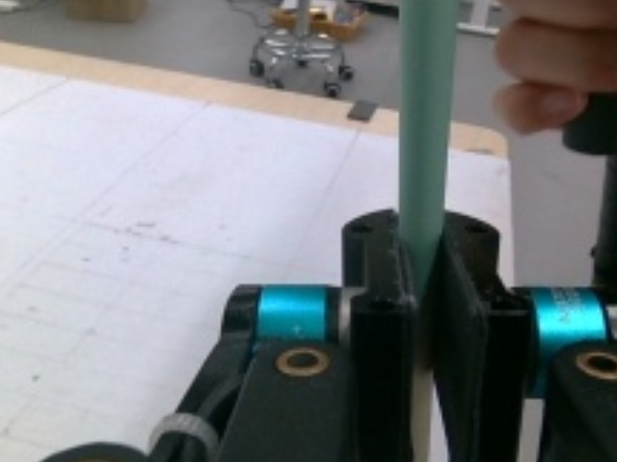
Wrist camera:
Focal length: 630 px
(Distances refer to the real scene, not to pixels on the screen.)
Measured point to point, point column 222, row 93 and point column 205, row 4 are 117.0 inches apart.
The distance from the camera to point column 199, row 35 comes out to 111.7 inches.
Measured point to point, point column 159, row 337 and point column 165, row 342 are 0.2 inches apart.
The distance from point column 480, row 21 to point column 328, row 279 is 129.9 inches.
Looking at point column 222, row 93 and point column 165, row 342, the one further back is point column 222, row 93.
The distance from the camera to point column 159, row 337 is 11.3 inches.
